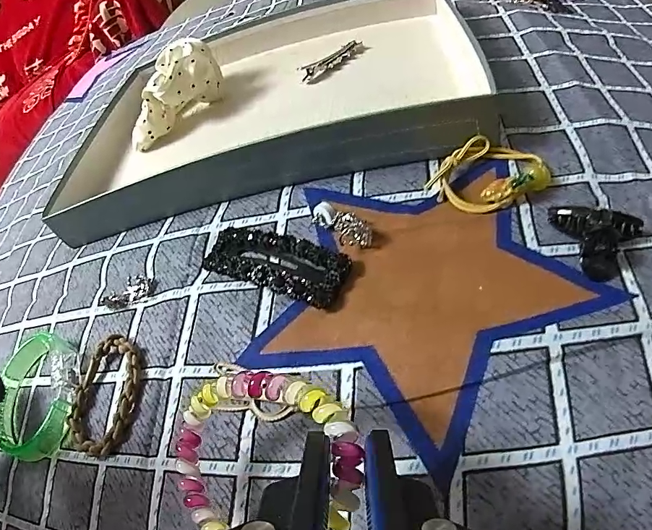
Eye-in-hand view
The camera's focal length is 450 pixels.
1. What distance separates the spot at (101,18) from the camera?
886 mm
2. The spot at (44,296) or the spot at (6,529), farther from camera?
the spot at (44,296)
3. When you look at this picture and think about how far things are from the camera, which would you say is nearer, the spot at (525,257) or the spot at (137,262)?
the spot at (525,257)
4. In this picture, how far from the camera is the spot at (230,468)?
156 mm
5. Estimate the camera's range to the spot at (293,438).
157 mm
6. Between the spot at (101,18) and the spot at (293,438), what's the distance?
1148 mm
